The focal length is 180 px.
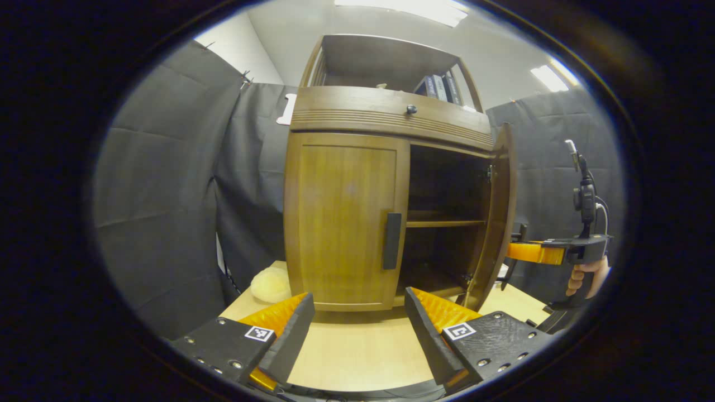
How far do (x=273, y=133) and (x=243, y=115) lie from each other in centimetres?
27.4

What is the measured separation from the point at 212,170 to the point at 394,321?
3.856ft

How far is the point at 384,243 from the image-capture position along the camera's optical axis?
412 millimetres

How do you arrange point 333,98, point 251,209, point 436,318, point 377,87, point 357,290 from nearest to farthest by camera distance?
point 436,318 → point 333,98 → point 357,290 → point 377,87 → point 251,209

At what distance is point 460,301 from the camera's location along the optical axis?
1.692ft

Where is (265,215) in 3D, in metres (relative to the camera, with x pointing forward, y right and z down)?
(0.906, -0.512, 0.076)

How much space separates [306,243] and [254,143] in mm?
841

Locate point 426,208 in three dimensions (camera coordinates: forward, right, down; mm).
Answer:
(805, 333, 25)

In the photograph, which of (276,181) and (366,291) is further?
(276,181)

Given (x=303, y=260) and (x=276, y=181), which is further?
(x=276, y=181)

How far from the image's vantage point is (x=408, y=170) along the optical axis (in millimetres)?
409

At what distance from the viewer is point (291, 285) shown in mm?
430

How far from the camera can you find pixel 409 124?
0.399 meters

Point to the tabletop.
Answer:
(346, 346)

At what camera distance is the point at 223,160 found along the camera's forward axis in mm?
776

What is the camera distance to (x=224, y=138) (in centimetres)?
77.7

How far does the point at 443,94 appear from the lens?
21.08 inches

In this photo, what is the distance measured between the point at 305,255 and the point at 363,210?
0.195 meters
